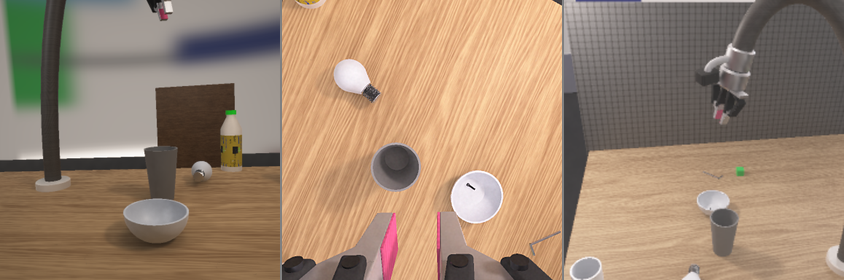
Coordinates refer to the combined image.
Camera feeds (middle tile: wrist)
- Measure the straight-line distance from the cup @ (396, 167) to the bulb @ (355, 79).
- approximately 169 mm
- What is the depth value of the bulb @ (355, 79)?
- approximately 407 mm
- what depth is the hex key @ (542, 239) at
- approximately 498 mm
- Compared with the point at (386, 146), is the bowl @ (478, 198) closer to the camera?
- no
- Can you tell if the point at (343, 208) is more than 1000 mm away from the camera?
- no
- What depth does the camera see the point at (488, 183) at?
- approximately 473 mm
